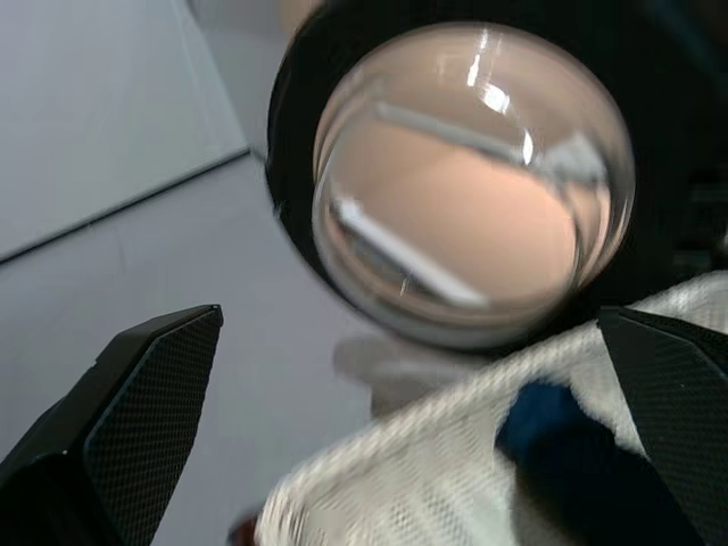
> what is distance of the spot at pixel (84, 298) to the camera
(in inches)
Its depth is about 51.9 inches.
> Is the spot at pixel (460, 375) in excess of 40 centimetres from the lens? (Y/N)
Y
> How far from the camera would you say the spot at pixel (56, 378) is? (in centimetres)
That's 107.3 centimetres.
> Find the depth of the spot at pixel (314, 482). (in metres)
Close to 0.282 metres.
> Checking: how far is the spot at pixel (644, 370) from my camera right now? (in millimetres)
About 91 millimetres.
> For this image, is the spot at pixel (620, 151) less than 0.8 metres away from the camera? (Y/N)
Y
